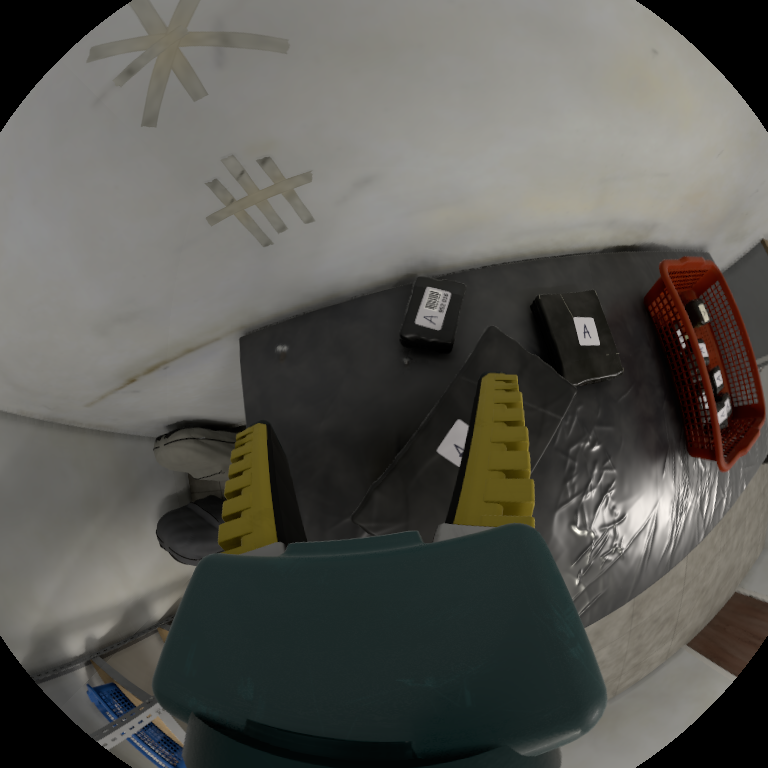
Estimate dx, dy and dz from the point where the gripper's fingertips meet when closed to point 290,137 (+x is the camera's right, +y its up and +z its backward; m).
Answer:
(-0.077, 0.235, -0.025)

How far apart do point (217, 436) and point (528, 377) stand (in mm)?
1093

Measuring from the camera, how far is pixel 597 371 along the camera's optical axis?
0.321 m

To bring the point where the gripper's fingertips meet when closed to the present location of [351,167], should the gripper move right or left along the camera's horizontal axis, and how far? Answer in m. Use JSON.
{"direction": "left", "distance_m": 0.028}

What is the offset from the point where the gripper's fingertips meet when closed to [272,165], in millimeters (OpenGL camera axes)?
(-99, 223, -48)

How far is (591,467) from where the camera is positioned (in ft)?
1.075

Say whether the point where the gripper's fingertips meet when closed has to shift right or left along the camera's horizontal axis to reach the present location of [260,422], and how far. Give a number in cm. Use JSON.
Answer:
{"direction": "left", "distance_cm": 6.0}

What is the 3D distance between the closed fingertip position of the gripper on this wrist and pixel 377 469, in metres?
0.253

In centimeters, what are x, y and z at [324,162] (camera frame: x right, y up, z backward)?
(-5.7, 21.2, -20.1)

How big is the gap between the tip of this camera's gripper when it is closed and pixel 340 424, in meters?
0.263

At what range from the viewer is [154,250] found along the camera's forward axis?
0.218 m

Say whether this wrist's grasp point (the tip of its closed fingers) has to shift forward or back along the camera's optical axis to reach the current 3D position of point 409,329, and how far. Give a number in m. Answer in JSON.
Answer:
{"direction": "forward", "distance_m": 0.223}

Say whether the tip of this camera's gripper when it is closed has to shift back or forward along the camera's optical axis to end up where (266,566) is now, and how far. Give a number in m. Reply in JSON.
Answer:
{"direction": "back", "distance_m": 0.095}

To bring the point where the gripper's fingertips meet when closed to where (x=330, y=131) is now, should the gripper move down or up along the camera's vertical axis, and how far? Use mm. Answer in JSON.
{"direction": "up", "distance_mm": 242}

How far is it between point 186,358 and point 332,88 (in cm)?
54.6

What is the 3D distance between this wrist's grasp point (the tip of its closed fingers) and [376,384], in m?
0.260

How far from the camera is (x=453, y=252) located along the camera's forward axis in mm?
388

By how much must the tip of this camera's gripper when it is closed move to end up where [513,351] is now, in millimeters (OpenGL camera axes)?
(147, 55, -141)

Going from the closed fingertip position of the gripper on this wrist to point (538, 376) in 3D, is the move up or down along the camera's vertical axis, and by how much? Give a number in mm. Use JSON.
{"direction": "up", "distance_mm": 27}

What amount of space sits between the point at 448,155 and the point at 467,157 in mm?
23
